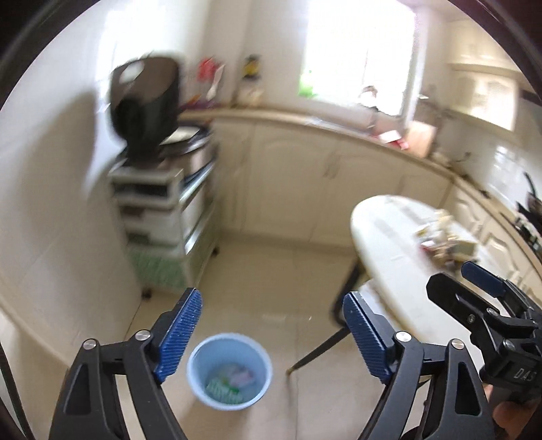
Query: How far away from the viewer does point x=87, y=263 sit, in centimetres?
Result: 51.6 cm.
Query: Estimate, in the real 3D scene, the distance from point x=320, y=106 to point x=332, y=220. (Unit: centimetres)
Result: 81.9 cm.
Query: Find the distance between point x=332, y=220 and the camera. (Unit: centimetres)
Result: 120.7 cm.
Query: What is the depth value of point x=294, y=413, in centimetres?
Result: 58.6 cm.
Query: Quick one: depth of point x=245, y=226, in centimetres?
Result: 126.8 cm.
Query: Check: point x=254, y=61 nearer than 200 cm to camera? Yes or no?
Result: Yes.
